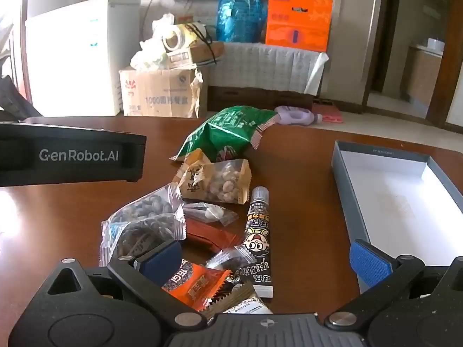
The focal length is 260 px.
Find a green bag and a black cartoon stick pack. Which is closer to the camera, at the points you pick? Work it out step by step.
Green bag: at (226, 131), depth ≈ 33.2 cm
Black cartoon stick pack: at (260, 244), depth ≈ 24.3 cm
Compare the depths: 24.3 < 33.2
Answer: black cartoon stick pack
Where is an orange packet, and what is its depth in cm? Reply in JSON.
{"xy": [198, 284], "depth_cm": 18.4}
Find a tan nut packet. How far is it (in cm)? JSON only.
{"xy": [216, 181], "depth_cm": 29.9}
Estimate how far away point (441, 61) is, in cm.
223.1
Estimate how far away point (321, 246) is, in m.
0.27
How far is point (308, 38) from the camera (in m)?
1.58
